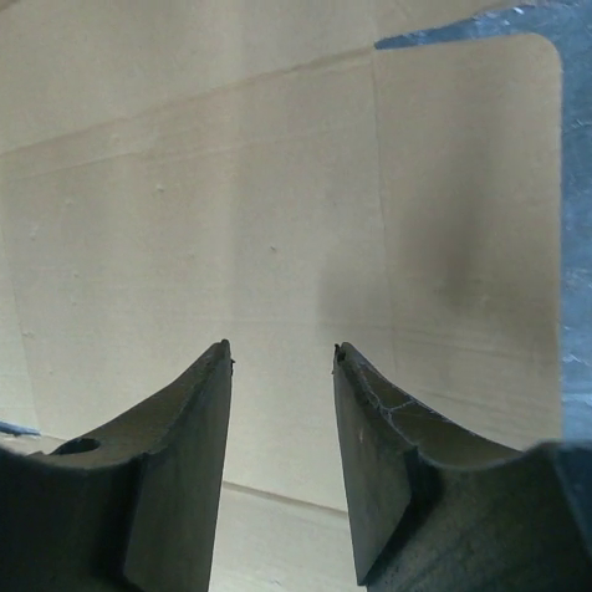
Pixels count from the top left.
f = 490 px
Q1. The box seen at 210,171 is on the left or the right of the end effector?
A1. Left

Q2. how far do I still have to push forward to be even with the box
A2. About 141 mm

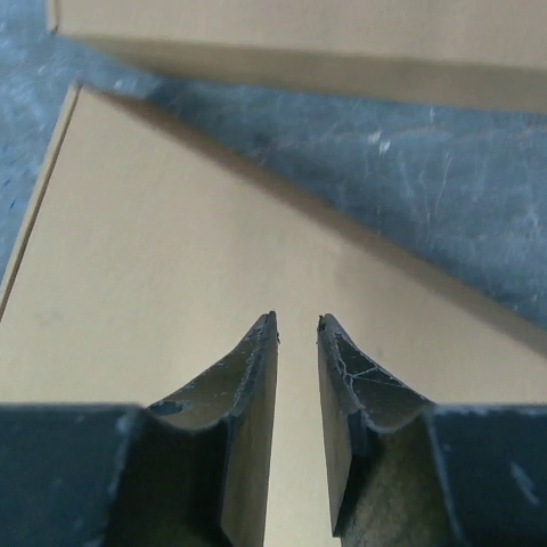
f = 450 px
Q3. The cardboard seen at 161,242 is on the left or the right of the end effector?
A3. Left

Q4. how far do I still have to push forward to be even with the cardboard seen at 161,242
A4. About 59 mm

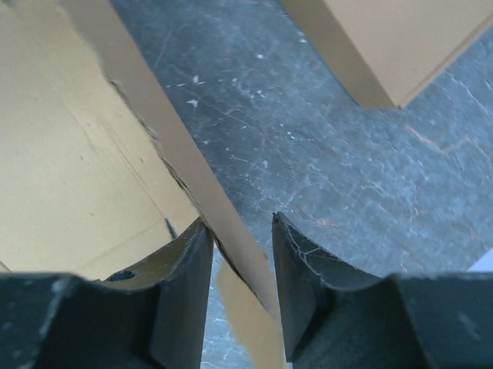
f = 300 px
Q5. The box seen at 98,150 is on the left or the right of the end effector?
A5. Left

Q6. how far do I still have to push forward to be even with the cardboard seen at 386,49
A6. About 208 mm

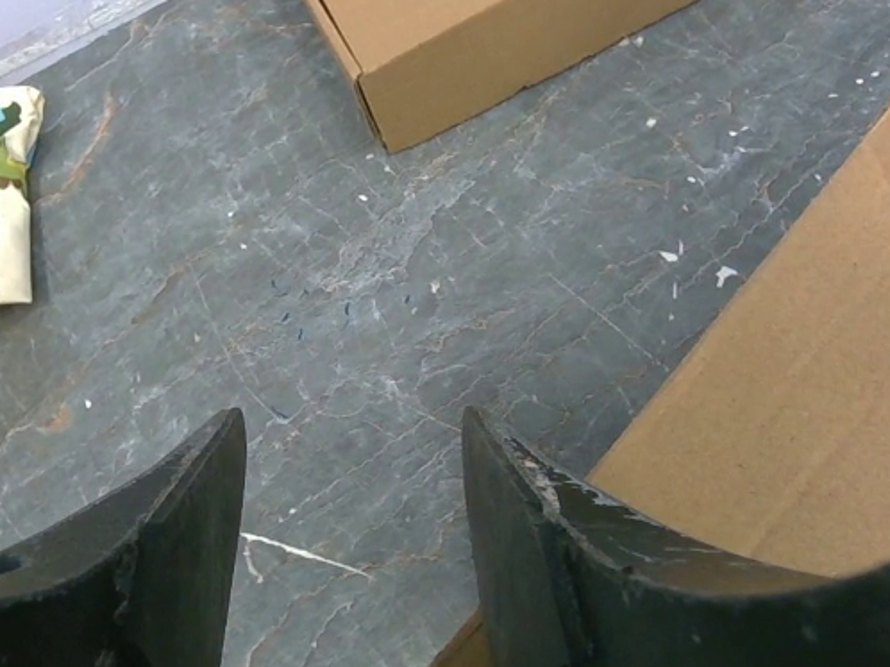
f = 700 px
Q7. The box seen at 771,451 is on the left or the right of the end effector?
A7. Right

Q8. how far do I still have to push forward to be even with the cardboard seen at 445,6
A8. About 252 mm

